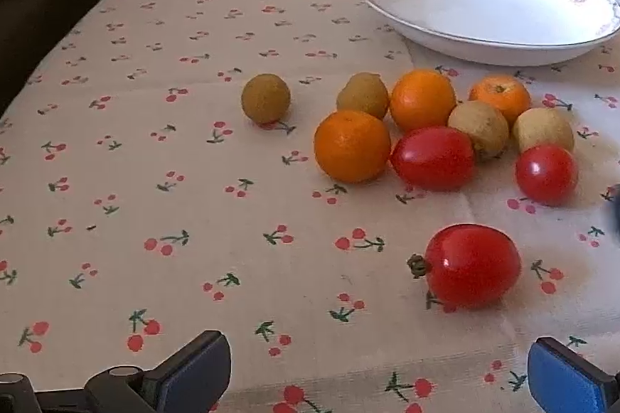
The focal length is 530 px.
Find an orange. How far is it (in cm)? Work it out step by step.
Position in the image: (349, 143)
Opposite edges: (313, 146), (390, 146)
Span in pixels = 390 − 313 = 77 px
Real span ≈ 3.4 cm
Depth = focal length × real span ÷ span in pixels = 530 × 3.4 ÷ 77 = 23.4 cm
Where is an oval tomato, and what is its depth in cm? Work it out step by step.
Position in the image: (436, 156)
Opposite edges: (390, 158), (474, 158)
Span in pixels = 474 − 390 = 84 px
Real span ≈ 3.8 cm
Depth = focal length × real span ÷ span in pixels = 530 × 3.8 ÷ 84 = 24.0 cm
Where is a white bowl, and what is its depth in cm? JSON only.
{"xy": [463, 1], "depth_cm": 38.1}
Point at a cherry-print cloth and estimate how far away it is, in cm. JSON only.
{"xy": [124, 217], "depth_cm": 22.2}
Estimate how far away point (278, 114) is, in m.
0.268
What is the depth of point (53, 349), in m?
0.173
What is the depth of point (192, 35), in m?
0.345
